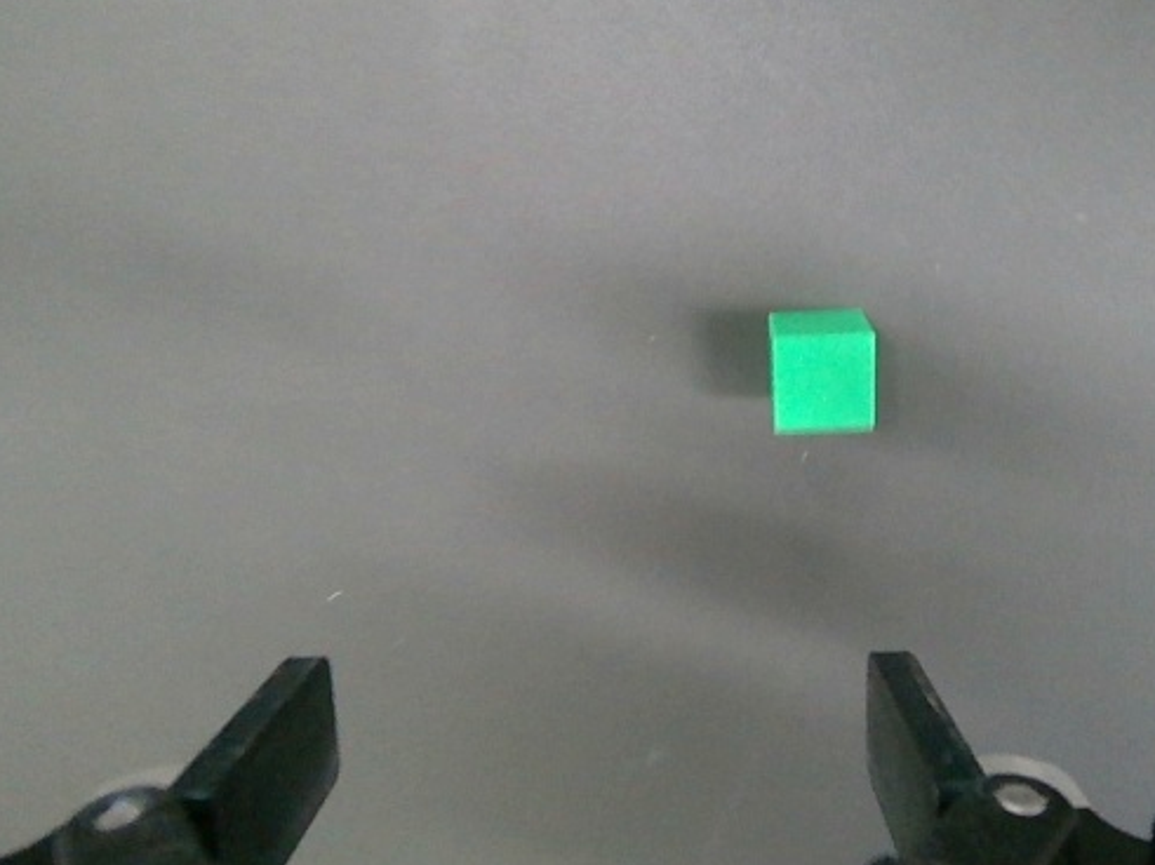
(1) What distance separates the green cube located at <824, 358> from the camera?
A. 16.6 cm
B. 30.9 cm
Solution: B
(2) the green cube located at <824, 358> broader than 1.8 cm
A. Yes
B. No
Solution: A
